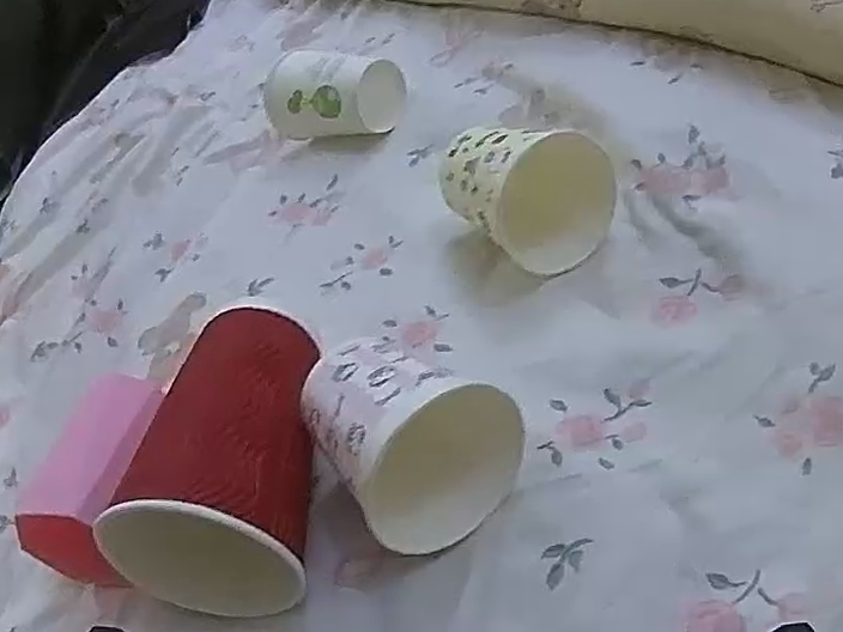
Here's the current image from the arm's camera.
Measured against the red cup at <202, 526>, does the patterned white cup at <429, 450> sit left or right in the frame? right
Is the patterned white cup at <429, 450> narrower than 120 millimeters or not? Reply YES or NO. YES
